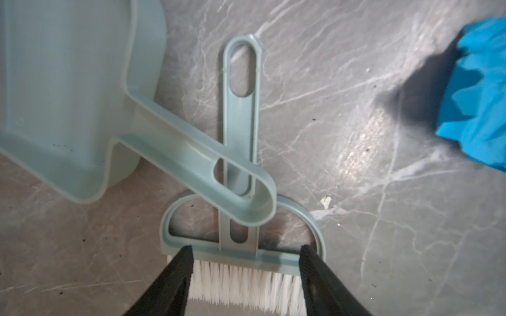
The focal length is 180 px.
**Question:** Does aligning the hand with the dustpan at (69, 95) involve moving right?
**Answer:** nope

**Question:** Where does the pale-teal hand brush at (240, 123) sit relative to the end effector, in its frame, along all three axes? (in inches) No need to be exact. Leave out the unit. Count right and down and forward as positive.
**Answer:** (+0, -2, +1)

**Question:** which way in the cam pic up or down so the jaws face the dustpan at (69, 95)
**Answer:** up

**Question:** How far in the gripper's pointing direction does the dustpan at (69, 95) lie beyond the fingertips? (in inches) No need to be exact. Leave out the unit.
**Answer:** 2

